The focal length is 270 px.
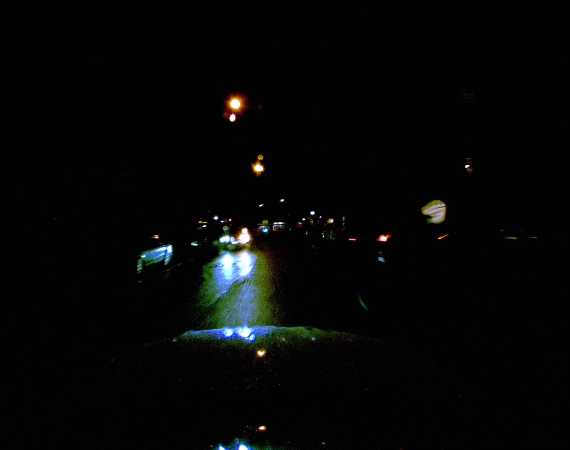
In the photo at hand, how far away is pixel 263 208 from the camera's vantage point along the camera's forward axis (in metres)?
46.8

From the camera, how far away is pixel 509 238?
18745mm

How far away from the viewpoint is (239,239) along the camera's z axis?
67.1 ft

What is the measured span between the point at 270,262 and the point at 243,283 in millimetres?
3680

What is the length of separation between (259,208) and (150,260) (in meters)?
36.9

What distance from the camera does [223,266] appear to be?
10227 mm

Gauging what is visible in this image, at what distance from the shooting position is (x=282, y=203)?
48.7 metres

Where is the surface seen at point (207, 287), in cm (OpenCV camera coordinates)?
(-209, 162, 685)

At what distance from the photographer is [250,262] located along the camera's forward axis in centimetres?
1133

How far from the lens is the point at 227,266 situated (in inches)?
404

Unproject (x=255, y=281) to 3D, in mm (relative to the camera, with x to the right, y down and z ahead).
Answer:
(-897, 1554, 7407)

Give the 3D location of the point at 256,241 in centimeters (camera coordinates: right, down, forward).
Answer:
(-539, 286, 4657)

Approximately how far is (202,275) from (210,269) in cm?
115

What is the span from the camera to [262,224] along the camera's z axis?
1840 inches

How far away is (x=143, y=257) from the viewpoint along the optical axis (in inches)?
387
